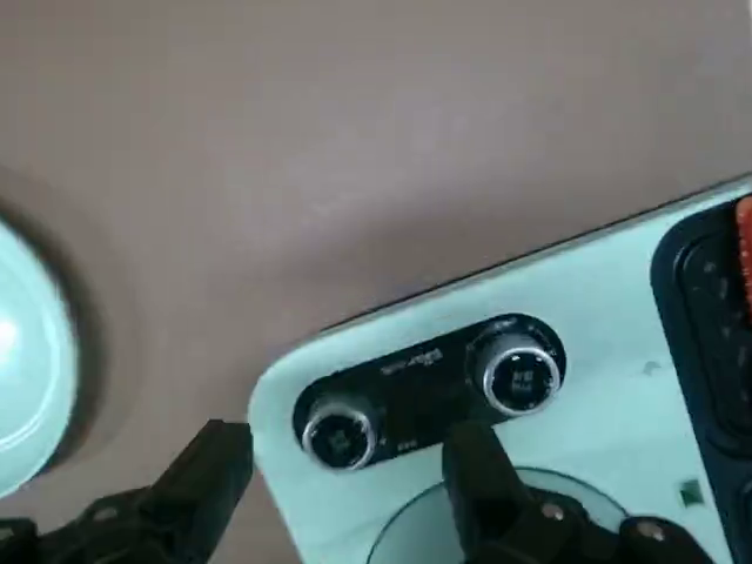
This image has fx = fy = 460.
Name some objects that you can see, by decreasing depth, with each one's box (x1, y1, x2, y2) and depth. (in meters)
1. white bowl: [0, 222, 78, 497], 0.269 m
2. white electric cooker: [249, 180, 750, 564], 0.208 m

